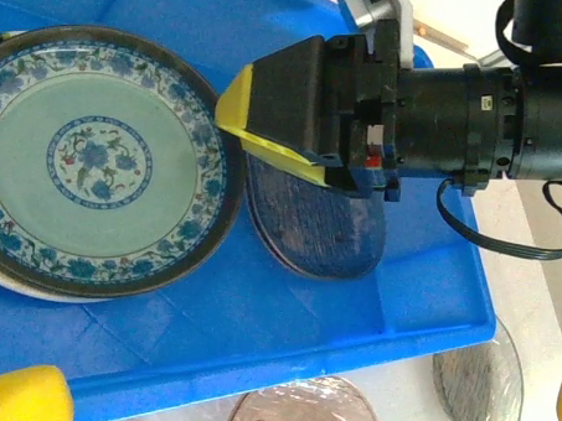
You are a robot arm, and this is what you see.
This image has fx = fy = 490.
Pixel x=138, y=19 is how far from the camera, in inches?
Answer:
12.1 inches
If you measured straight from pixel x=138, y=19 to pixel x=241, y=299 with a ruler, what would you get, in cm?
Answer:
19.1 centimeters
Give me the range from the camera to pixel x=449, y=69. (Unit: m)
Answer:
0.227 meters
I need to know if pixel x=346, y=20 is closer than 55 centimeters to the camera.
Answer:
yes
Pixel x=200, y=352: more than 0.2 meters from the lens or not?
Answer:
yes
